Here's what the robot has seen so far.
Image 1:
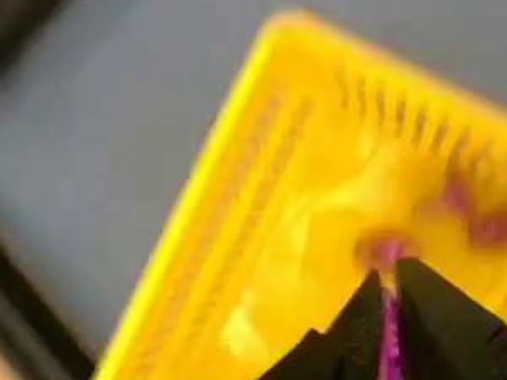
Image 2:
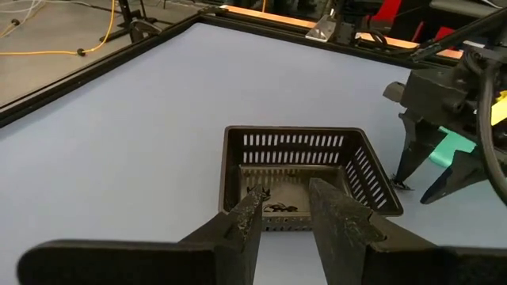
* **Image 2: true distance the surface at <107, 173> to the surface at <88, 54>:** 110.5 inches
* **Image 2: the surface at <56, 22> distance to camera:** 119.7 inches
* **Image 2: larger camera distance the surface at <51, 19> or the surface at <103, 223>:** the surface at <51, 19>
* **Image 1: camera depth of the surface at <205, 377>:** 8.3 inches
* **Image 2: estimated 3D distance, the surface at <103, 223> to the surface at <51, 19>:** 159.6 inches
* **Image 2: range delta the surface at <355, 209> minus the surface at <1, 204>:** -7.2 inches
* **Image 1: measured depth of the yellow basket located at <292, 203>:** 8.0 inches
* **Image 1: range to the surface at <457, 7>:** 7.7 inches
